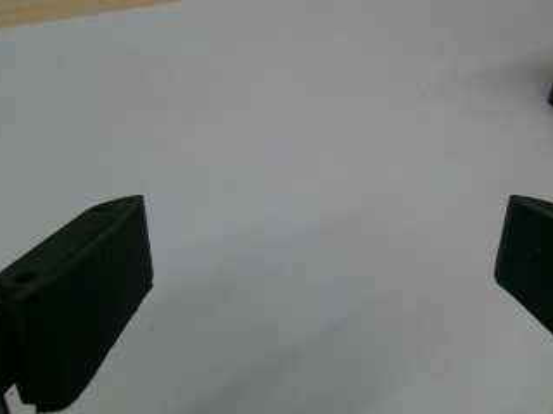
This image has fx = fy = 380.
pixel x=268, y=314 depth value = 19.3cm
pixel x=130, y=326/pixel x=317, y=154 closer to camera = Pixel x=130, y=326
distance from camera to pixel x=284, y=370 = 17.7cm
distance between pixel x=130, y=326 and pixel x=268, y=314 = 6.7cm
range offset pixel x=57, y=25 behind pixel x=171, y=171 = 7.8cm
